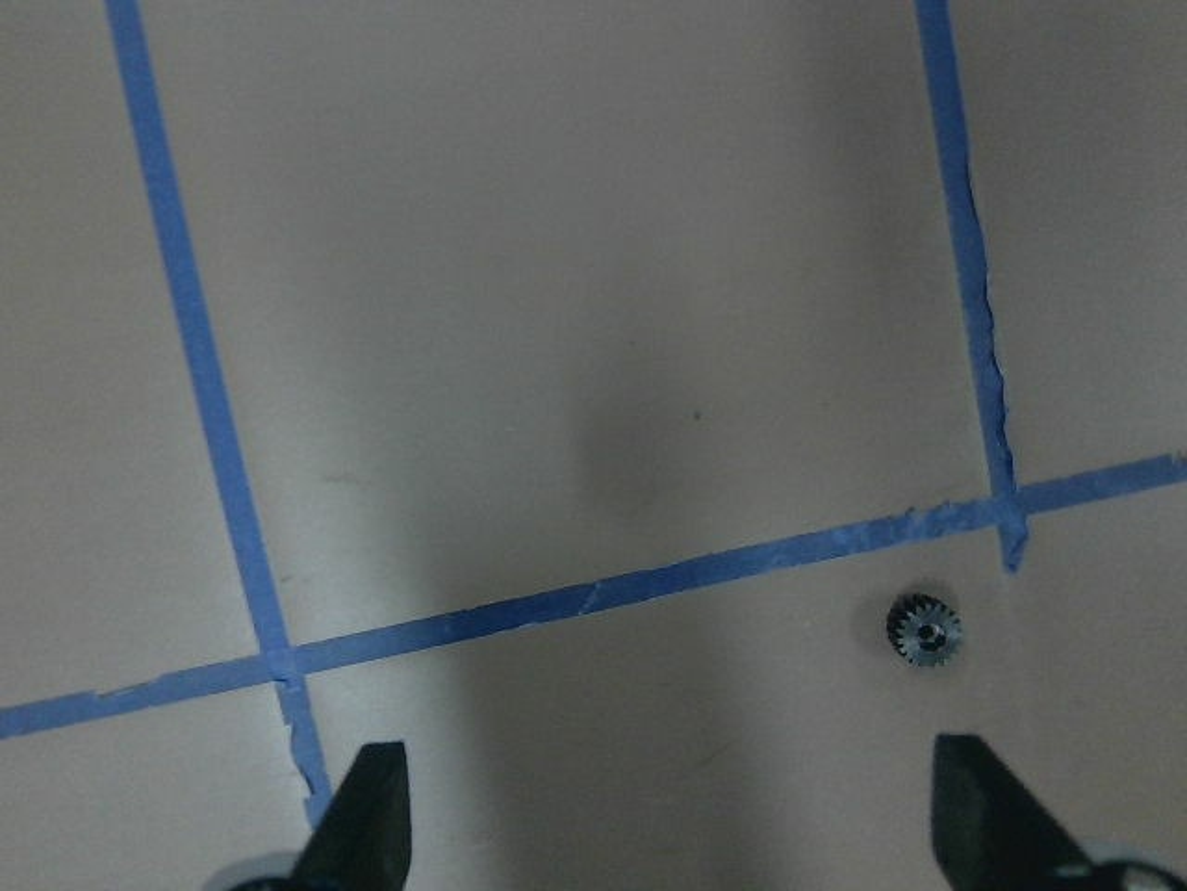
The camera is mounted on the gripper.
<question>How wide does the hand have to open to take the small black gear at (922, 633) in millimeters? No need to be exact.</question>
<answer>Best guess: 26 mm.</answer>
<question>What is the distance between the camera and the small black gear at (922, 633) in millimeters? No need to be exact.</question>
<answer>I'd say 281 mm.</answer>
<question>What's the camera depth reading for the blue tape crossing at (1013, 515) in millimeters? No need to be exact.</question>
<answer>Roughly 279 mm from the viewpoint.</answer>
<question>Could you tell me how far apart the blue tape crossing at (1013, 515) and the small black gear at (922, 633) really are in millimeters? No need to be exact.</question>
<answer>Around 48 mm.</answer>
